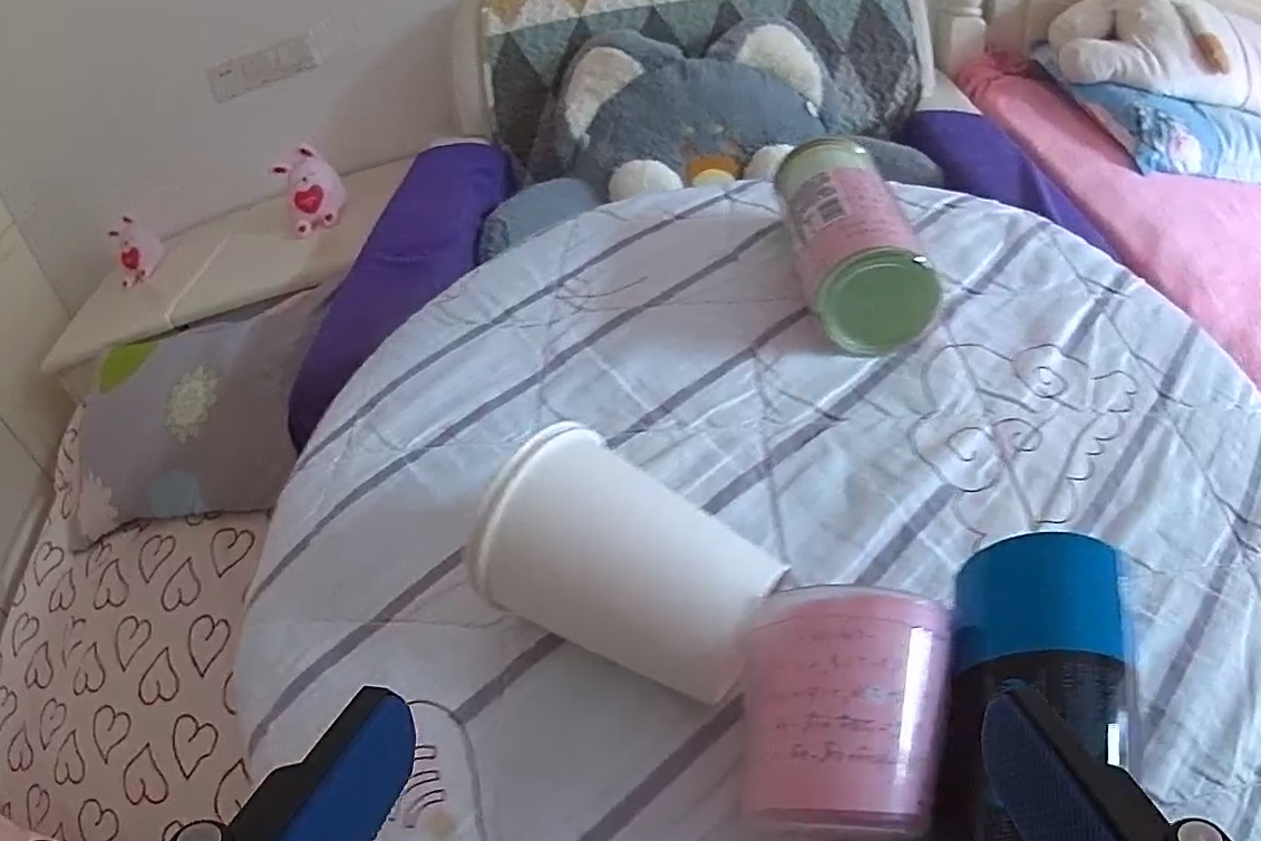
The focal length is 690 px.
**Is the x-value of the grey plush toy larger than that of the pink cup @ (842, 678) in the image?**
no

**After rotating the frame by 180°, which direction from the pink cup @ (842, 678), left or right, would you look to find the grey plush toy?**
right

**If a depth cutoff kept only the closer of the grey plush toy and the pink cup @ (842, 678), would the grey plush toy be cut out?**
yes

**Comparing closeness to the camera, which of these claims is a mistake: the pink cup @ (842, 678) is nearer or the grey plush toy is nearer?**
the grey plush toy is nearer

